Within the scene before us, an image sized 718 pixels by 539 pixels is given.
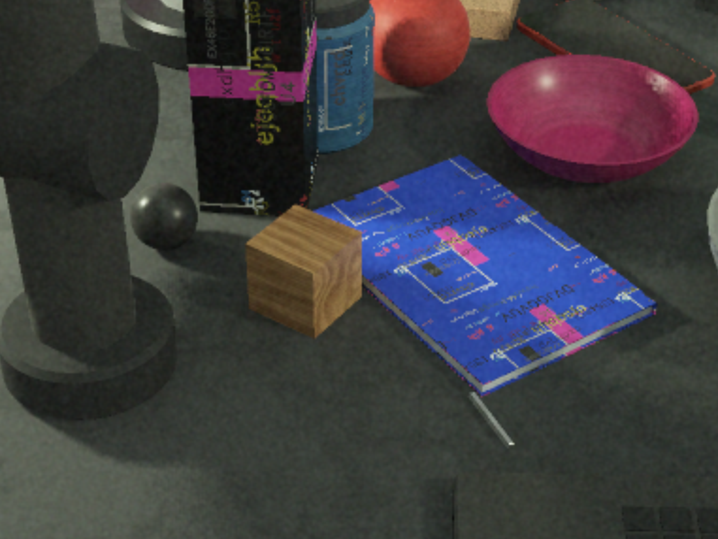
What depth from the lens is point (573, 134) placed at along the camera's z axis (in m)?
1.019

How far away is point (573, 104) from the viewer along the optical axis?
1037 millimetres

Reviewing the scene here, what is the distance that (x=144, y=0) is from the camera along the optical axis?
110.9cm

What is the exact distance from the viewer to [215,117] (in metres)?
0.901

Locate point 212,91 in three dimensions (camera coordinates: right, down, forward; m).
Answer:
(-0.091, -0.110, 0.889)

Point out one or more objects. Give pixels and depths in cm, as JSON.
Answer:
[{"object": "phone", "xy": [613, 38], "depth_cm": 112.3}]

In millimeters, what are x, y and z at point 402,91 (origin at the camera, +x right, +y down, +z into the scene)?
(33, -134, 1073)

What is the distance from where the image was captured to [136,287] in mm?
827

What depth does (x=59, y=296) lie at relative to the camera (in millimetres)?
758

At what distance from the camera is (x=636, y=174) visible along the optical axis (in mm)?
947

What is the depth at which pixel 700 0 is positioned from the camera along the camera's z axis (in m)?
1.176
